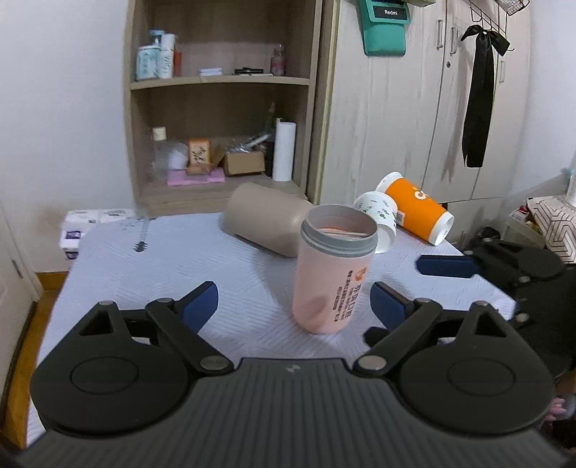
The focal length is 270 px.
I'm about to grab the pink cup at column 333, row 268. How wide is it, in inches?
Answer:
Around 2.2 in, I'd say.
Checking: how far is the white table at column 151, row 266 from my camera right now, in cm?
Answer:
Roughly 30.3 cm from the viewpoint.
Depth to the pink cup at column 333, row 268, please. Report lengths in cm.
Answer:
Estimated at 19.3 cm.
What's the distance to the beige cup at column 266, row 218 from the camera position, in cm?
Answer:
That's 33.0 cm.
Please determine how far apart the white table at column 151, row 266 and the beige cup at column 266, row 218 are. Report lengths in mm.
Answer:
It comes to 160 mm.
